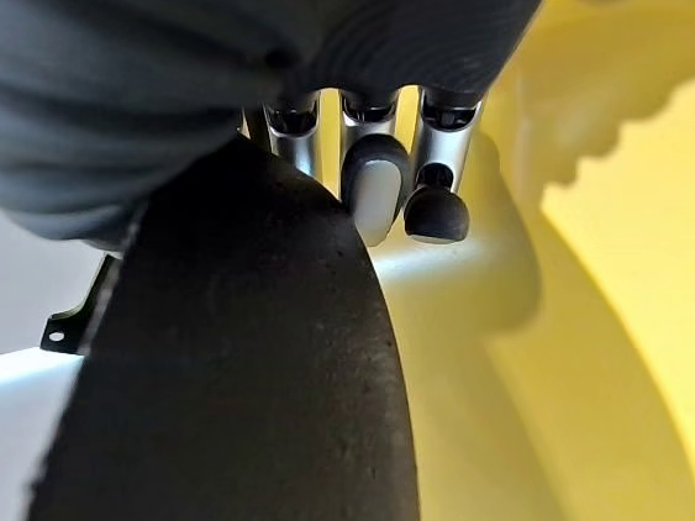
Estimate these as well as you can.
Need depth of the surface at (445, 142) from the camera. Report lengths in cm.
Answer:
11.4 centimetres
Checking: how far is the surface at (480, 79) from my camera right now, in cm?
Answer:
8.5 centimetres
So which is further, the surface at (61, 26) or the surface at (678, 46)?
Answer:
The surface at (678, 46)
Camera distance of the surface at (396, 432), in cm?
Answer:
6.1 centimetres
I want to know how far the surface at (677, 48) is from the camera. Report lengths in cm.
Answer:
14.1 centimetres
